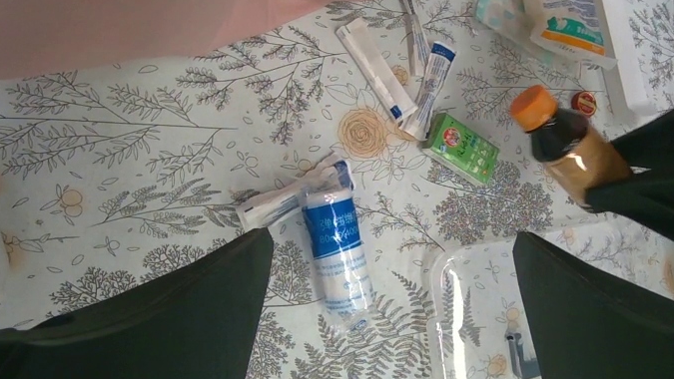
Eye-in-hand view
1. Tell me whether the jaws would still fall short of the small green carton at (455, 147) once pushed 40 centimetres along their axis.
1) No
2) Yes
1
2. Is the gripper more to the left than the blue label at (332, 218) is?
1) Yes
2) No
2
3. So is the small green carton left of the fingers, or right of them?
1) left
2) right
2
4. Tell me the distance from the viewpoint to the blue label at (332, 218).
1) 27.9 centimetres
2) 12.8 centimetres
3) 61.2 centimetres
1
